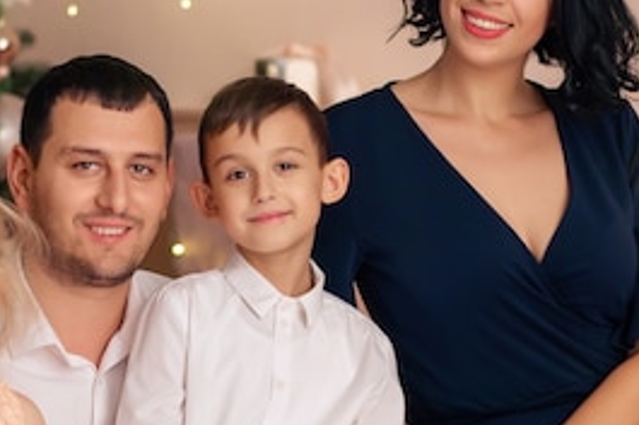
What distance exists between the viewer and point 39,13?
492 cm

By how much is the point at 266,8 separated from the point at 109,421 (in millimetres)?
2299

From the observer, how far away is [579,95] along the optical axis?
289 cm

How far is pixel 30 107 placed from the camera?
2.73 metres

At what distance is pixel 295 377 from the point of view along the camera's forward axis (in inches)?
101

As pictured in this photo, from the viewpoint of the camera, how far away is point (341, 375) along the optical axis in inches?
103

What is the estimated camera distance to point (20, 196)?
2.76 m

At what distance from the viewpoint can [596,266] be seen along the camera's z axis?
277 centimetres

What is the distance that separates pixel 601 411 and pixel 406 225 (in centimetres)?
35

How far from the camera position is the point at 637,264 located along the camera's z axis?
2.83m

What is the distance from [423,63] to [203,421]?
7.72ft

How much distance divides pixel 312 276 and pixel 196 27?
226cm

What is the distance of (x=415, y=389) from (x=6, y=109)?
1.62 meters

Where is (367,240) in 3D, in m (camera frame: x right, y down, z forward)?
(0.06, 0.04, 2.77)

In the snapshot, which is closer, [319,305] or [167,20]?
[319,305]

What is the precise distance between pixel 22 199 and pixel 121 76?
0.22 m

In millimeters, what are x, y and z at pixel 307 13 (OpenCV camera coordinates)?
(-28, -457, 4811)

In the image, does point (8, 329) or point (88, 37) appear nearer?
point (8, 329)

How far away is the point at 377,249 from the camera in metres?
2.77

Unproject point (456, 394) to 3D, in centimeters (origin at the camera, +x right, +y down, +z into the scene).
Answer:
(18, 24, 275)

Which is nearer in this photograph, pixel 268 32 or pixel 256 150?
pixel 256 150
